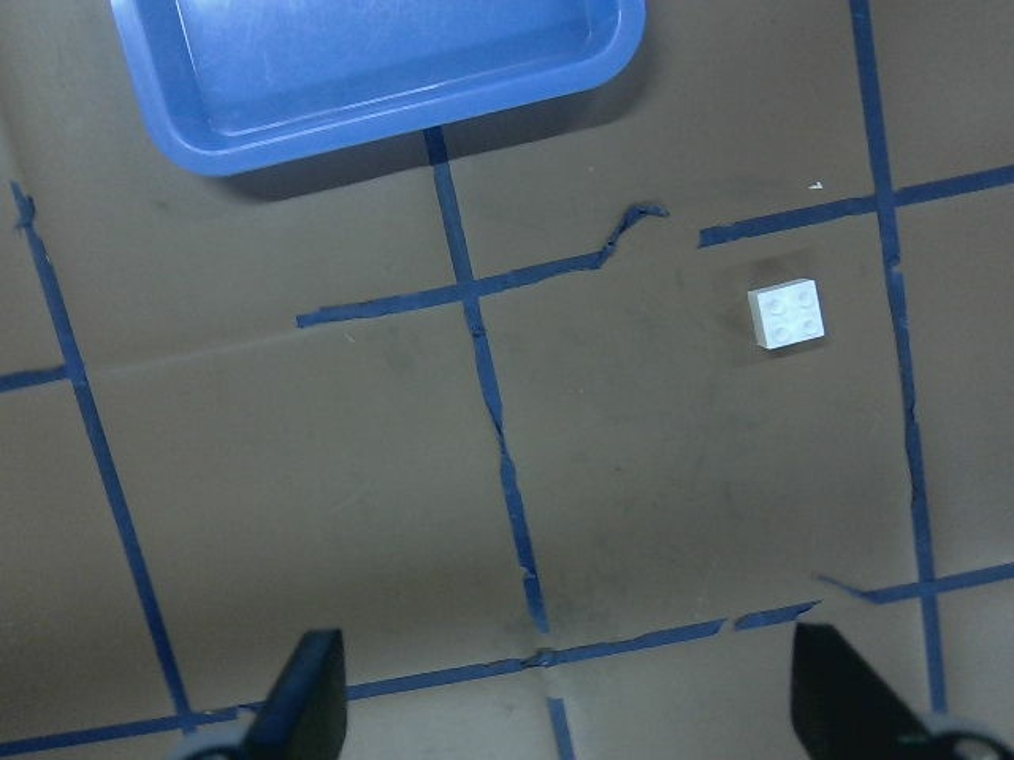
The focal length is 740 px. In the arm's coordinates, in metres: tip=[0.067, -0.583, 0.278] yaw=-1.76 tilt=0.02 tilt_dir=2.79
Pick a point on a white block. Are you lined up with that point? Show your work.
White block: pixel (786, 309)
Spot straight below the gripper: (533, 416)
Gap right in the picture ≈ 0.140 m
Gap up in the picture ≈ 0.060 m
Picture right, in the arm's axes = (cos(yaw), sin(yaw)) = (cos(-1.76), sin(-1.76)) = (-0.188, -0.982)
Picture up, in the arm's axes = (-sin(yaw), cos(yaw)) = (0.982, -0.188)
Move = gap right · picture right + gap up · picture up = 0.140 · (-0.188, -0.982) + 0.060 · (0.982, -0.188) = (0.033, -0.149) m
New position = tip + move = (0.067, -0.583) + (0.033, -0.149) = (0.100, -0.732) m
Distance to move = √(0.033² + (-0.149)²) = 0.153 m
Lined up (within 0.02 m)? 0.153 ≥ 0.02, so no
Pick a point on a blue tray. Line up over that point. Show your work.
Blue tray: pixel (244, 83)
Spot straight below the gripper: (533, 416)
Gap right in the picture ≈ -0.155 m
Gap up in the picture ≈ 0.193 m
Picture right, in the arm's axes = (cos(yaw), sin(yaw)) = (cos(-1.76), sin(-1.76)) = (-0.188, -0.982)
Picture up, in the arm's axes = (-sin(yaw), cos(yaw)) = (0.982, -0.188)
Move = gap right · picture right + gap up · picture up = -0.155 · (-0.188, -0.982) + 0.193 · (0.982, -0.188) = (0.219, 0.116) m
New position = tip + move = (0.067, -0.583) + (0.219, 0.116) = (0.286, -0.467) m
Distance to move = √(0.219² + 0.116²) = 0.248 m
Lined up to begin with (within 0.02 m)? 0.248 ≥ 0.02, so no
